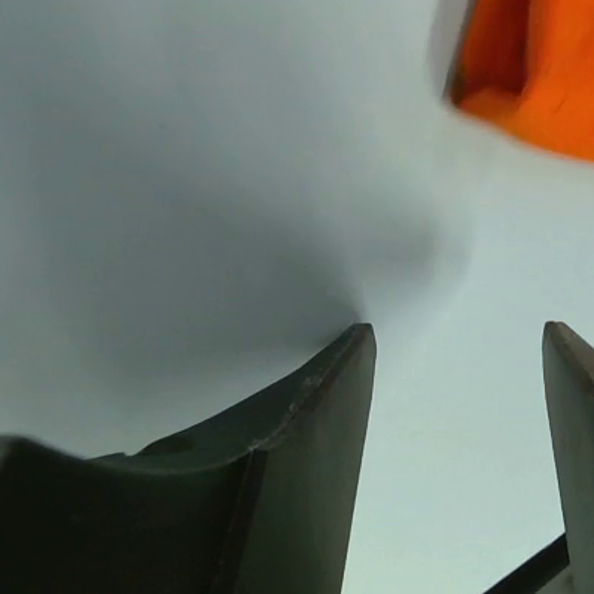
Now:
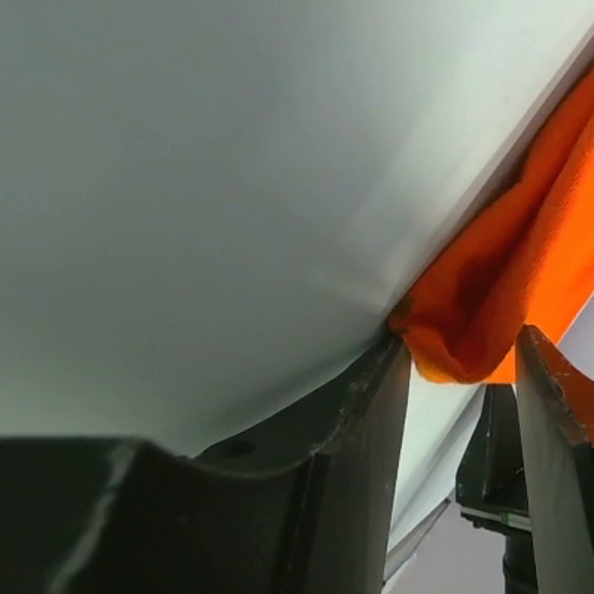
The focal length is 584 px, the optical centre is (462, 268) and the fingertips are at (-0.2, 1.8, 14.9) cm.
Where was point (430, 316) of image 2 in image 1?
[485, 78]
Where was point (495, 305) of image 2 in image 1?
[530, 29]
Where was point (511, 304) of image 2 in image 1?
[538, 19]
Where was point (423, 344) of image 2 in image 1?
[495, 105]
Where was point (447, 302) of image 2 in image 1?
[489, 57]
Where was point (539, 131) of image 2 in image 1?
out of view
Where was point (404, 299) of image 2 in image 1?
[456, 70]
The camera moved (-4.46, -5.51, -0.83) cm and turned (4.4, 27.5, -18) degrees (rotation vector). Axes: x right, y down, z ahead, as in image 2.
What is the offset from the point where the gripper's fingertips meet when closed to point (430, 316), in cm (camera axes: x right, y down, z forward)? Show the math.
In image 1: (485, 78)
Lens distortion: small
With the camera's turn undone = (485, 78) rotated by (-4.4, -27.5, 18) degrees = (252, 85)
Disparity in y = 85 − 316 = -231 px
Pixels from centre = 85 − 268 = -183 px
Depth = (focal length × move down − pixels from centre × move ahead) / disparity = (584 × (-5.51) − (-183) × (-0.83)) / (-231) = (-3217.84 − 151.89) / (-231) = -3369.73 / (-231) = 14.6 cm
Right of the camera = (x − centre x) × depth / focal length = (430 − 462) × 14.6 / 584 = -0.8 cm
Down from the camera = (y − centre y) × depth / focal length = (316 − 268) × 14.6 / 584 = 1.2 cm
Offset = (right, down, depth) − fingertips = (-0.8, 1.2, 14.6) − (-0.2, 1.8, 14.9) = (-0.6, -0.6, -0.3) cm
Between the fingers? yes
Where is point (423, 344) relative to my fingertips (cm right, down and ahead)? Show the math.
In image 1: (495, 105)
Lens distortion: small
With the camera's turn undone = (495, 105) rotated by (-4.4, -27.5, 18) degrees = (253, 116)
Disparity in y = 116 − 344 = -228 px
Pixels from centre = 116 − 268 = -152 px
Depth = (focal length × move down − pixels from centre × move ahead) / disparity = (584 × (-5.51) − (-152) × (-0.83)) / (-228) = (-3217.84 − 126.16) / (-228) = -3344 / (-228) = 14.7 cm
Right of the camera = (x − centre x) × depth / focal length = (423 − 462) × 14.7 / 584 = -1.0 cm
Down from the camera = (y − centre y) × depth / focal length = (344 − 268) × 14.7 / 584 = 1.9 cm
Offset = (right, down, depth) − fingertips = (-1.0, 1.9, 14.7) − (-0.2, 1.8, 14.9) = (-0.8, 0.1, -0.2) cm
Between the fingers? yes
